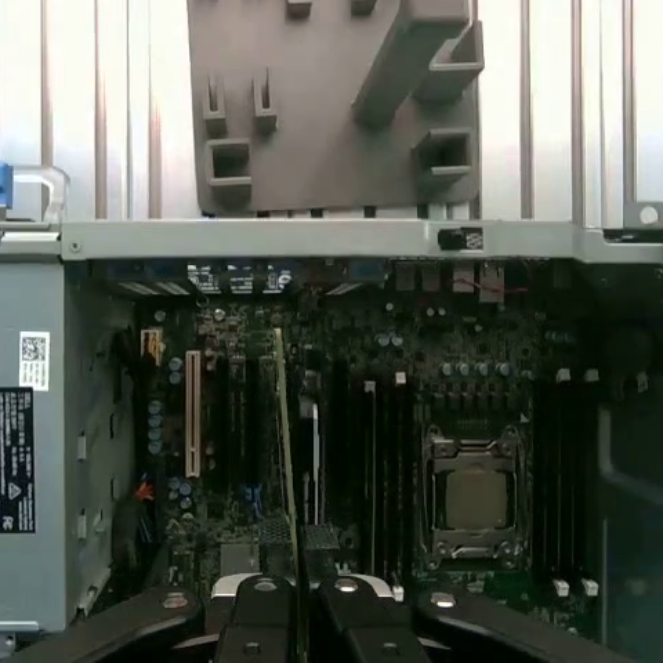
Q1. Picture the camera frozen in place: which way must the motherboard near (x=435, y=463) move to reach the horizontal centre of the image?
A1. left

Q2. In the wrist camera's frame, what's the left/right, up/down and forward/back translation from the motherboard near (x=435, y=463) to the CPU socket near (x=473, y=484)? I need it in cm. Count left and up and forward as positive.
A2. [-2.6, -1.5, -0.1]

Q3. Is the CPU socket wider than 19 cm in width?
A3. No.

